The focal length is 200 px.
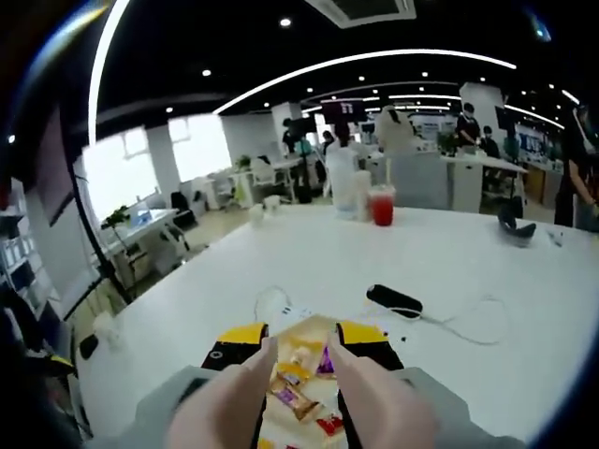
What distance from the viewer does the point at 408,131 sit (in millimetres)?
1581

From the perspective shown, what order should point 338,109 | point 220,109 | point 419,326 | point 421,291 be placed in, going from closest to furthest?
point 419,326 < point 421,291 < point 338,109 < point 220,109

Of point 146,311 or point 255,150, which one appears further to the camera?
point 255,150

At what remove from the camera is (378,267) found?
1.458 ft

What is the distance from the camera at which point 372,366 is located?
0.059 meters

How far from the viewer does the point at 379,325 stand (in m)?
0.301

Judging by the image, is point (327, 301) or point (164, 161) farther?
point (164, 161)

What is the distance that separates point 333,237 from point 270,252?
207 millimetres

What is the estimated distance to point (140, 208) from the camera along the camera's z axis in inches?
126.22

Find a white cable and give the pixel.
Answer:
[462,337]

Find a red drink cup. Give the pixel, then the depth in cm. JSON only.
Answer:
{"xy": [381, 206], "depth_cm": 59.8}

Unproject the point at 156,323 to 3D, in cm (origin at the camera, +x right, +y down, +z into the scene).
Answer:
(-38.0, 23.8, 36.8)

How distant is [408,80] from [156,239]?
6.596 m

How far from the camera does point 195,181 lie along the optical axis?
4.314 meters

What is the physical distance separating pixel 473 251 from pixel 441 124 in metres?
5.853

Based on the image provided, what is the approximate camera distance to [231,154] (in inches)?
205.64

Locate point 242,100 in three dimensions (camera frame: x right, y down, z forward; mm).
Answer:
(-1746, -3809, 4628)

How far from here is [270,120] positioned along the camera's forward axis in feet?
20.107

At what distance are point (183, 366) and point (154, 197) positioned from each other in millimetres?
4751
